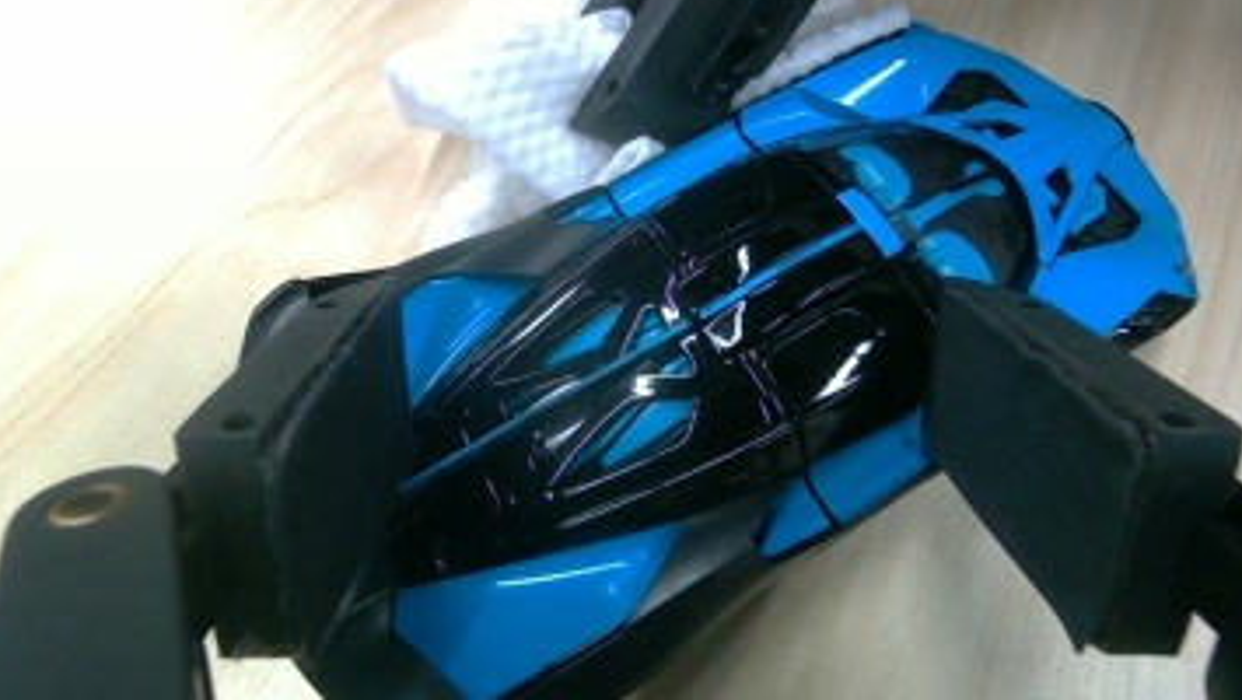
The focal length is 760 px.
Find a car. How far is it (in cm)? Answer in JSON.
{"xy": [603, 414], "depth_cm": 9.8}
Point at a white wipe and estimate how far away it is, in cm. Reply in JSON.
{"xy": [488, 82], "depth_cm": 12.5}
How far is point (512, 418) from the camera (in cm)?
9.8
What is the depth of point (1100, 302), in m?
0.105
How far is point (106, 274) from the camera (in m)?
0.145
